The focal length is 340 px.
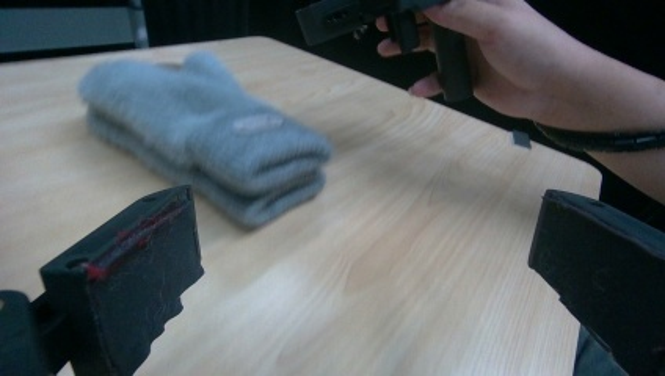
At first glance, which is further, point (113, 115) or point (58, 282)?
point (113, 115)

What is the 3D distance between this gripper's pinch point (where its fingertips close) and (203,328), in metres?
0.12

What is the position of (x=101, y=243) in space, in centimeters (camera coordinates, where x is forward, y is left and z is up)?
(5.9, 4.1, -1.0)

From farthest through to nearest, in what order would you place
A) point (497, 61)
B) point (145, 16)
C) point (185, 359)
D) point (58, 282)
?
point (145, 16) > point (497, 61) > point (185, 359) > point (58, 282)

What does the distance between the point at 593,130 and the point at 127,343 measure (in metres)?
0.30

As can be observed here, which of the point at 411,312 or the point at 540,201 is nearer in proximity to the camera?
the point at 411,312

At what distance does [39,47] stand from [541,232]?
1698 mm

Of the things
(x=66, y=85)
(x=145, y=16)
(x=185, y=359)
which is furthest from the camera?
(x=145, y=16)

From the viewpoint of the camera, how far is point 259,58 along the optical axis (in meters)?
0.56

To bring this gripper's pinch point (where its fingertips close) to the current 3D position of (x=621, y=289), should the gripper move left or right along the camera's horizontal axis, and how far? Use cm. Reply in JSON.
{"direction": "right", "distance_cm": 4.8}

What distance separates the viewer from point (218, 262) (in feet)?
0.71

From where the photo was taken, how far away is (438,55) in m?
0.27

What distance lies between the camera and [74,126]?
31.6cm

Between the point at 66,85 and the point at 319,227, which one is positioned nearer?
the point at 319,227

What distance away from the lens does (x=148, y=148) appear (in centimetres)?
27.2

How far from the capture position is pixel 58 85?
377mm

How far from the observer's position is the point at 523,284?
24.2 centimetres

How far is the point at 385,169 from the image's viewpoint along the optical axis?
34.1 cm

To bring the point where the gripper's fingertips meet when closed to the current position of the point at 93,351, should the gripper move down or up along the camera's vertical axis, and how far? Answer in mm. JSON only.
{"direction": "down", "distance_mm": 20}

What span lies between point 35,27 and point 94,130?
53.90 inches

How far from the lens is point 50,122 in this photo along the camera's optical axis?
314 millimetres

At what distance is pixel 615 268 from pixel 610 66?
0.23 meters

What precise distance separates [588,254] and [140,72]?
1.106ft

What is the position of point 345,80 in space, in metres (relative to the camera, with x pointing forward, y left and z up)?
(0.537, -0.021, 0.170)

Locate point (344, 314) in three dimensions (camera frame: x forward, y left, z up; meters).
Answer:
(0.201, -0.007, -0.074)

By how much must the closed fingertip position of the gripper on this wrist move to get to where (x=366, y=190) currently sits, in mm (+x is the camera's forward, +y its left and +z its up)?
(194, -21, 6)
